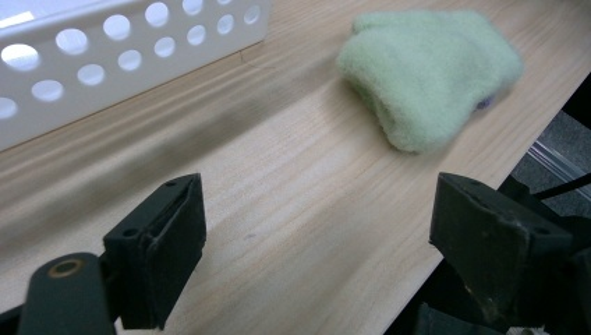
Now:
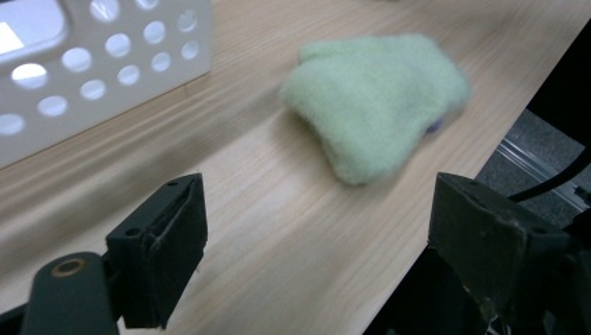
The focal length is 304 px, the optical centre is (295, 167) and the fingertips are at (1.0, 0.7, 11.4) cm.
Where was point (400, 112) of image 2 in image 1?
[456, 83]
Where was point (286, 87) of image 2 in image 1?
[344, 54]
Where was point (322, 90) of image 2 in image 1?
[383, 56]
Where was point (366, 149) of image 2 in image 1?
[425, 117]
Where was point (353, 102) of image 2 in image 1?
[411, 70]
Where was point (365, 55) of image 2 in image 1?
[421, 27]
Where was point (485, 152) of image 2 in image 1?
[534, 132]
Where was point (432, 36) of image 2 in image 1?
[484, 13]
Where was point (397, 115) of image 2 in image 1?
[454, 86]
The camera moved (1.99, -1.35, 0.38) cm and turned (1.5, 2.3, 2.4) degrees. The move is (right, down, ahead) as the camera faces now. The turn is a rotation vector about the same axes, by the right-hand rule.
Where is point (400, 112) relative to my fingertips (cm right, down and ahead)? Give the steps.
Same point in image 1: (456, 83)
Lens distortion: small
Corrected for the turn = (456, 83) rotated by (-1.5, -2.3, -2.4) degrees = (436, 87)
Parallax in x = 436 - 400 = 36 px
Pixels from centre = 436 - 295 = 141 px
Depth = (focal length * move right - pixels from centre * move ahead) / parallax = (304 * 1.99 - 141 * 0.38) / 36 = (604.96 - 53.58) / 36 = 551.38 / 36 = 15.3 cm
Right of the camera = (x - centre x) * depth / focal length = (400 - 295) * 15.3 / 304 = 5.3 cm
Down from the camera = (y - centre y) * depth / focal length = (112 - 167) * 15.3 / 304 = -2.8 cm
Offset = (right, down, depth) - fingertips = (5.3, -2.8, 15.3) - (1.0, 0.7, 11.4) = (4.3, -3.5, 3.9) cm
If I closed now, would that point be between the fingertips? no
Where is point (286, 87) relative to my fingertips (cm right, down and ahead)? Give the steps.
Same point in image 1: (344, 54)
Lens distortion: small
Corrected for the turn = (344, 54) rotated by (-1.5, -2.3, -2.4) degrees = (327, 62)
Parallax in x = 327 - 286 = 41 px
Pixels from centre = 327 - 295 = 32 px
Depth = (focal length * move right - pixels from centre * move ahead) / parallax = (304 * 1.99 - 32 * 0.38) / 41 = (604.96 - 12.16) / 41 = 592.8 / 41 = 14.5 cm
Right of the camera = (x - centre x) * depth / focal length = (286 - 295) * 14.5 / 304 = -0.4 cm
Down from the camera = (y - centre y) * depth / focal length = (87 - 167) * 14.5 / 304 = -3.8 cm
Offset = (right, down, depth) - fingertips = (-0.4, -3.8, 14.5) - (1.0, 0.7, 11.4) = (-1.4, -4.5, 3.1) cm
If I closed now, would that point be between the fingertips? no
